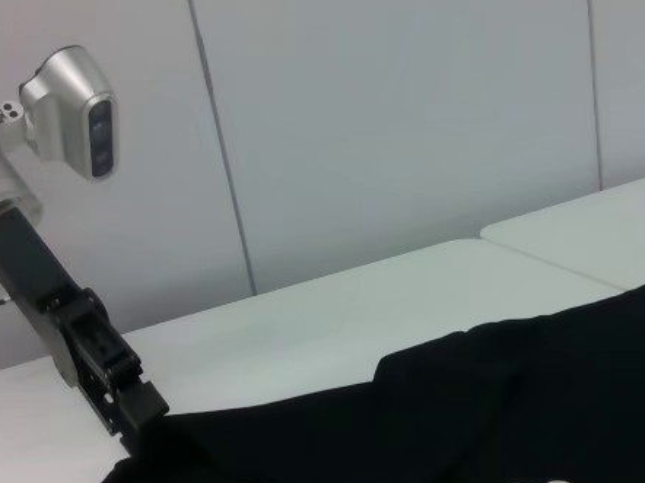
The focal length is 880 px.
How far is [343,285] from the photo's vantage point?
0.79 m

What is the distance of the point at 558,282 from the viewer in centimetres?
69.3

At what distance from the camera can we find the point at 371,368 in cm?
60.4

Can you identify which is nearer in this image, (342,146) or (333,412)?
(333,412)

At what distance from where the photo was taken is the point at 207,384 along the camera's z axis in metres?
0.63

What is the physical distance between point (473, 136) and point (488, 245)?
132 millimetres

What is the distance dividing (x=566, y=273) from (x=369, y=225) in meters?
0.23

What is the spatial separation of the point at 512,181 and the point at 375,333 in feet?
1.08

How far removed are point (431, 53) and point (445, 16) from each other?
37 millimetres

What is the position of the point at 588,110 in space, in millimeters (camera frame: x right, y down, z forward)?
(280, -139, 922)

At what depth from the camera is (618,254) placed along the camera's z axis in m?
0.73

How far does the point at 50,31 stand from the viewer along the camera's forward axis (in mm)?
761

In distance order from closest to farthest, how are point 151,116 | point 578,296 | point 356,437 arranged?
point 356,437 < point 578,296 < point 151,116

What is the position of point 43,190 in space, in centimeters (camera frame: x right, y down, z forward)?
(-24.0, -4.4, 78.8)

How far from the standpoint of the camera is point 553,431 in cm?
47.3

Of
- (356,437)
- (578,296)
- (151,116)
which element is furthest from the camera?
(151,116)

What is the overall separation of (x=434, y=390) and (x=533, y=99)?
45.8 cm

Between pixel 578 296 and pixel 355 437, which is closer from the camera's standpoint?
pixel 355 437

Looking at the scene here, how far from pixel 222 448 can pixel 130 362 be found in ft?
0.24

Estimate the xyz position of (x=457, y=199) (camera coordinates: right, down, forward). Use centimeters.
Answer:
(13.8, -4.4, 90.2)

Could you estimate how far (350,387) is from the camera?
22.00 inches

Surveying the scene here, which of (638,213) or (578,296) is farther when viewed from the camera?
(638,213)

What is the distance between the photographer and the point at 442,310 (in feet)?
2.23
